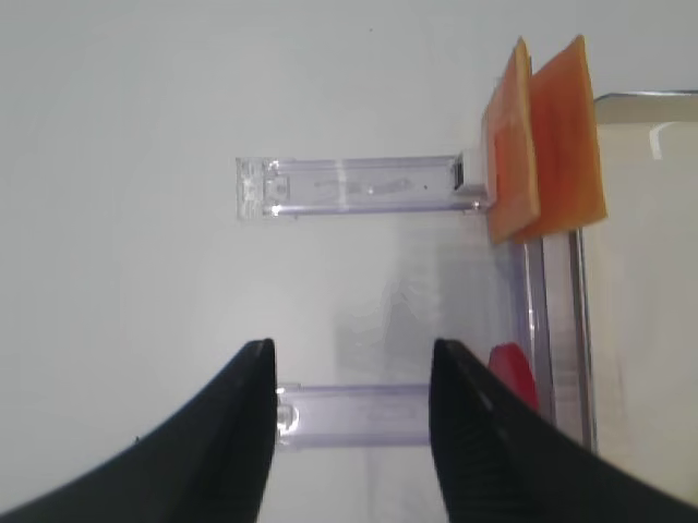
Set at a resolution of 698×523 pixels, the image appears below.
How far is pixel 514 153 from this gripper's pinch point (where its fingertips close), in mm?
170

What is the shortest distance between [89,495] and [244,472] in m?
0.032

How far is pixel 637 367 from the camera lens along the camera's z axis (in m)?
0.316

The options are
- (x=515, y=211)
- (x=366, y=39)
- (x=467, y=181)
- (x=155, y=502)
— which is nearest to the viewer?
(x=155, y=502)

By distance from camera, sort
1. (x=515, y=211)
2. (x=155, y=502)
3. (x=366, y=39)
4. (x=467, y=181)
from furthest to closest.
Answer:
1. (x=366, y=39)
2. (x=467, y=181)
3. (x=515, y=211)
4. (x=155, y=502)

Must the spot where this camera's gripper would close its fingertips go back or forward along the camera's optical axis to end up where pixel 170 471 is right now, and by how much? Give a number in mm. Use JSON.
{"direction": "back", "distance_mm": 53}

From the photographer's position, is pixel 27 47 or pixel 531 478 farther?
pixel 27 47

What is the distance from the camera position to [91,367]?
1.084 feet

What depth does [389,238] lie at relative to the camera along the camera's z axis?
0.331 metres

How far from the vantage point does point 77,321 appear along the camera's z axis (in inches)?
13.15

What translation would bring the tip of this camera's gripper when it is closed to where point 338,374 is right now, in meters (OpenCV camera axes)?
(-0.008, 0.054, 0.202)

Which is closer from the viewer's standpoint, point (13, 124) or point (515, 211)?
point (515, 211)

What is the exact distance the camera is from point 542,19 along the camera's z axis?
342 mm

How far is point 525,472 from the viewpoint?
0.069 m

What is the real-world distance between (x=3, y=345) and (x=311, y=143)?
9.02 inches

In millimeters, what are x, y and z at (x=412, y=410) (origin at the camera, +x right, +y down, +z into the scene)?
(37, 102, 319)

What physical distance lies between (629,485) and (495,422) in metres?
0.020

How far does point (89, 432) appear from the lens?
1.068 ft

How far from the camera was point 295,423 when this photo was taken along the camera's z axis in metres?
0.321

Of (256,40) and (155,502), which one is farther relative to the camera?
(256,40)

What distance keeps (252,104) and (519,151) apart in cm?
17.9

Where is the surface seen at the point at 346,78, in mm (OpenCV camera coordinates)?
(-3, -102, 344)

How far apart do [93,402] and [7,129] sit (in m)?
0.186

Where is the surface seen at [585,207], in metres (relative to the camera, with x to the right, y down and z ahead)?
(0.107, -0.014, 0.245)

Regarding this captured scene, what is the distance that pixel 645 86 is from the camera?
0.333 m

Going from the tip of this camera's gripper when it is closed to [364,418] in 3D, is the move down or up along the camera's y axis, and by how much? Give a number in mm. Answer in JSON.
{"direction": "down", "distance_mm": 80}

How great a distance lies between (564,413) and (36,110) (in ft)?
1.247
